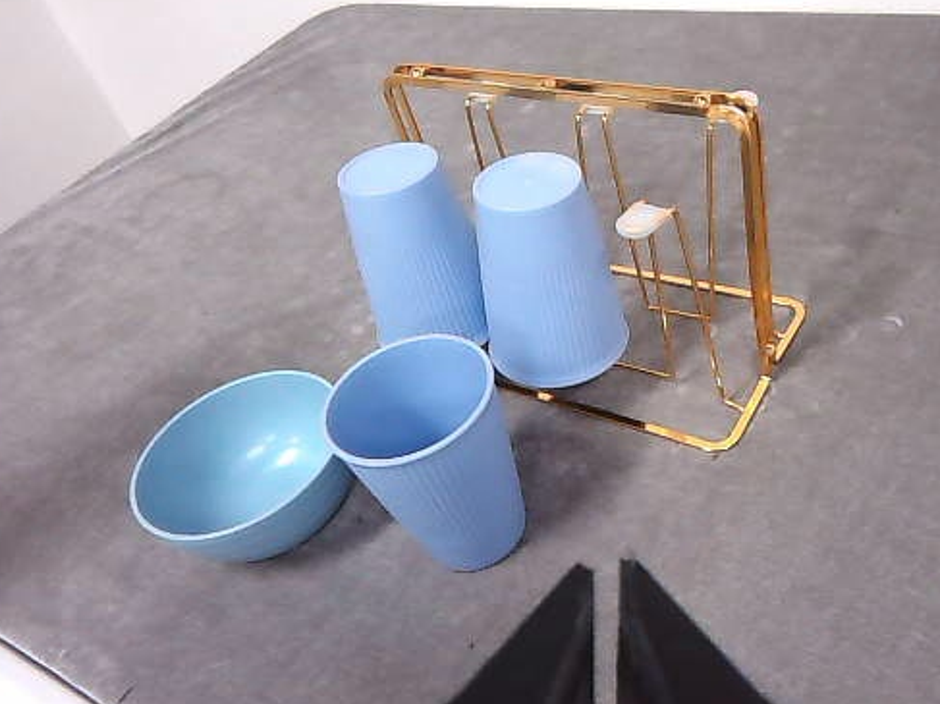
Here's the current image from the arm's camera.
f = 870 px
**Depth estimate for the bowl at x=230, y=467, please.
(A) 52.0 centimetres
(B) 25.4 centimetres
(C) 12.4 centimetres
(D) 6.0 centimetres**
A

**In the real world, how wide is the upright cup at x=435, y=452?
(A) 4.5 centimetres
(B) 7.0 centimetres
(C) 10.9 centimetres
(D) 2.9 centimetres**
B

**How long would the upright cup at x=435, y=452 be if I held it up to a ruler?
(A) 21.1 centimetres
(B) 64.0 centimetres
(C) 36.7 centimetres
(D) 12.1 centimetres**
D

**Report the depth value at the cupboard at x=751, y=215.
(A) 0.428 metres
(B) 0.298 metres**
A

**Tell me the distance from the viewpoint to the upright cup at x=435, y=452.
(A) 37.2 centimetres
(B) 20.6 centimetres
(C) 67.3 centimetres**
A

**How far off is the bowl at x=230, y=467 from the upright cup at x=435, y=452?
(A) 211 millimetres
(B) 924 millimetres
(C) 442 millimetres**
A

